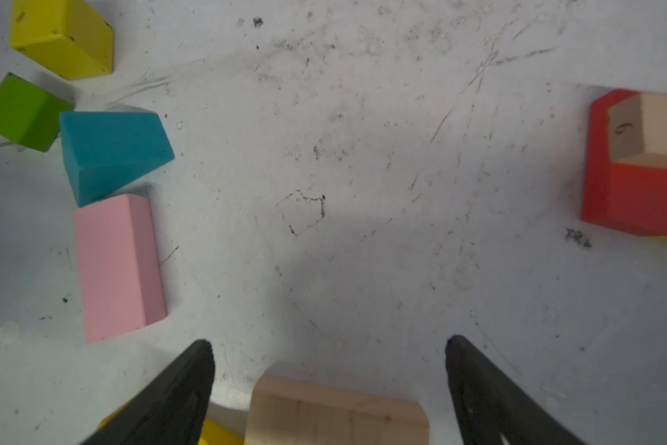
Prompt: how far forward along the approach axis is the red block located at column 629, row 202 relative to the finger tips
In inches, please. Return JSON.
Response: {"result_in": 1.7}

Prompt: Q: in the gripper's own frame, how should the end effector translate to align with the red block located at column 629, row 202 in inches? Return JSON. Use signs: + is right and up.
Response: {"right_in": 5.3, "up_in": 1.2}

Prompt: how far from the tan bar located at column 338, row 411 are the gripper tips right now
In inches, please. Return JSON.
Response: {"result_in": 1.6}

